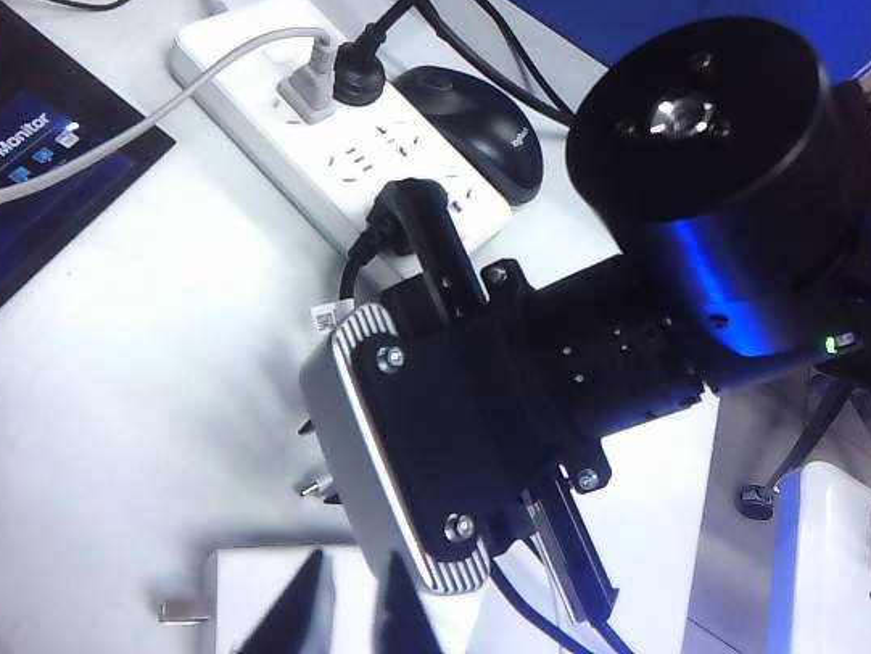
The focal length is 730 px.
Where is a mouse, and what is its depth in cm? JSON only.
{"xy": [470, 129], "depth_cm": 42.1}
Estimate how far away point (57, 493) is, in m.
0.270
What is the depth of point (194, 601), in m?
0.265
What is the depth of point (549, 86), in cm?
58.6
